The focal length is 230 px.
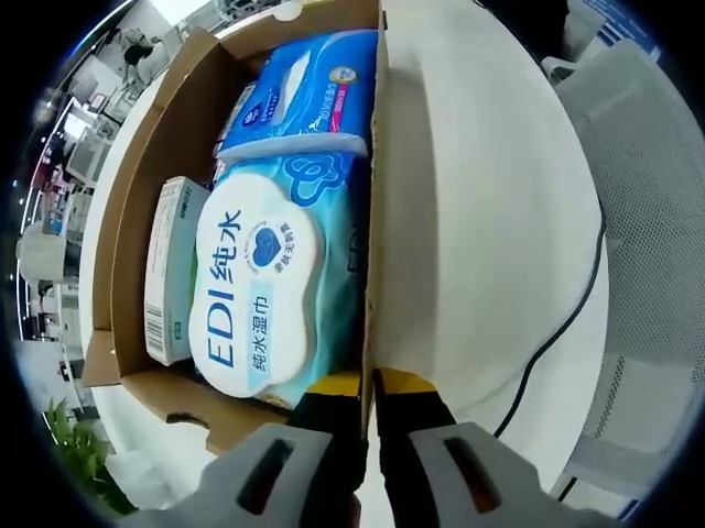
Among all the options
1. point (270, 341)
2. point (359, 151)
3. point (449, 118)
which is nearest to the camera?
point (270, 341)

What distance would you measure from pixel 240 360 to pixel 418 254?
0.374 ft

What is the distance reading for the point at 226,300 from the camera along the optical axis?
9.0 cm

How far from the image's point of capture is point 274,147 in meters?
0.105

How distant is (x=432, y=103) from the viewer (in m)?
0.152

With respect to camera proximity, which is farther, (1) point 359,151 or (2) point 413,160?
(2) point 413,160

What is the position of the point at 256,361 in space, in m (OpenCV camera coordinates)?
(-0.047, 0.040, 0.086)

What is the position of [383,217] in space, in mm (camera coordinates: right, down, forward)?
(12, -32, 147)

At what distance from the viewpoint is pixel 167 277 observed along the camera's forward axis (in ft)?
0.319

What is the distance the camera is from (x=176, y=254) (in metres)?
0.103

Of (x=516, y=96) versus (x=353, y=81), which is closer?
(x=353, y=81)

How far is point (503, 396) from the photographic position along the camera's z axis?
0.120 metres

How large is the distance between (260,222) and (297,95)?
8.1 centimetres

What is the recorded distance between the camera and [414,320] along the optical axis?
13.7cm

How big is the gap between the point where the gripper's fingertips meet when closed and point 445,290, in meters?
0.064

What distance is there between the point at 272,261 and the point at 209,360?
0.063 m

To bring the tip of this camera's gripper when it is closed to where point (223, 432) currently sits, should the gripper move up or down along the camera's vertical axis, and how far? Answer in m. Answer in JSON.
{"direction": "down", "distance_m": 0.019}

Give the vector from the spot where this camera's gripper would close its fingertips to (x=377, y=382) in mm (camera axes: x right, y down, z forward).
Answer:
(7, -3, -36)

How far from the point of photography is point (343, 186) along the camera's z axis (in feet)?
0.321

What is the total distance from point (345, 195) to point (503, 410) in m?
0.169

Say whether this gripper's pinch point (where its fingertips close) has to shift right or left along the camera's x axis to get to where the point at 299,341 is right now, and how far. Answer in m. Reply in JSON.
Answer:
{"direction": "left", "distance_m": 0.023}

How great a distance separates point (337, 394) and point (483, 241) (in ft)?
0.398

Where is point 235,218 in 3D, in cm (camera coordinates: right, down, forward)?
(-6.0, -2.3, 9.3)

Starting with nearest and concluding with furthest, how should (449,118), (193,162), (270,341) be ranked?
1. (270,341)
2. (193,162)
3. (449,118)

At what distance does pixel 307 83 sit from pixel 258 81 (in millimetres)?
67

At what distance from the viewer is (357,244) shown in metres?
0.106

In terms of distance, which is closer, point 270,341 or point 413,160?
point 270,341
